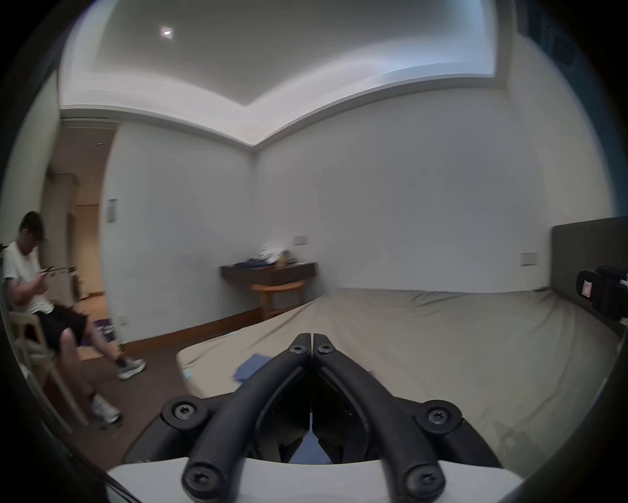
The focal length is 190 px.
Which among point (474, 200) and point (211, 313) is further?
point (211, 313)

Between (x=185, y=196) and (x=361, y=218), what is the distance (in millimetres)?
1873

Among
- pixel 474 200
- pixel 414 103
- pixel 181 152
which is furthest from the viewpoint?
pixel 181 152

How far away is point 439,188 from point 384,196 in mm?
478

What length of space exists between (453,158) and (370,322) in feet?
4.701

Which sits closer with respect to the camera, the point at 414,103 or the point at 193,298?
the point at 414,103

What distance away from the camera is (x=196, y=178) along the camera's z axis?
1773 millimetres

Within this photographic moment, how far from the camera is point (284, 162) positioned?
2139mm

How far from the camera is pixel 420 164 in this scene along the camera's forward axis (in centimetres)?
129.5

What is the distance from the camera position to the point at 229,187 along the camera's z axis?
84.05 inches

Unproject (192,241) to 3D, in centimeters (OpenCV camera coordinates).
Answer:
(-132.3, -11.9, 174.8)

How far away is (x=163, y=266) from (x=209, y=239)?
24.27 inches

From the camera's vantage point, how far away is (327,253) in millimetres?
1863

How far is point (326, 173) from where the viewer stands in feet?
5.939

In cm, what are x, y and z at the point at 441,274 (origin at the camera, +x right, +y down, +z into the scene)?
(101.1, 17.9, 125.4)

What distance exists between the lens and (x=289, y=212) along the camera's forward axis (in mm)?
2122

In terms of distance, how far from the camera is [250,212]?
2.375 meters

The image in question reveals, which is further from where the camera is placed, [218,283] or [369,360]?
[218,283]

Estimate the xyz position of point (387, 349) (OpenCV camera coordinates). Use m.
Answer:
(0.288, 0.383, 0.636)

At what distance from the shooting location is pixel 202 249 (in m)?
1.841

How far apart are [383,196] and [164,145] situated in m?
2.376

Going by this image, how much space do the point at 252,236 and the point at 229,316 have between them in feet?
3.511

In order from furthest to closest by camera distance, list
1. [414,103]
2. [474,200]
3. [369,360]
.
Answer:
[414,103], [474,200], [369,360]
